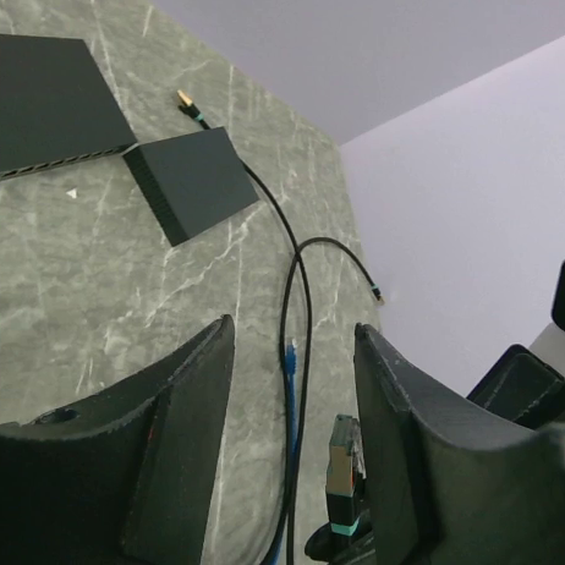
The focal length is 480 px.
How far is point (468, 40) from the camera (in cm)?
77.9
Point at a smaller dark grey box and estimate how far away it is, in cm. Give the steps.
Position in the image: (190, 176)
Opposite edges: (171, 138), (216, 222)
Span in the image = sqrt((216 - 171)**2 + (222 - 138)**2) = 95 px
Real span ~ 9.6 cm
Depth = focal length * real span / span in the image = 480 * 9.6 / 95 = 48.5 cm
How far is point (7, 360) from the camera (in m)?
0.312
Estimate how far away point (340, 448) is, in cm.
14.6
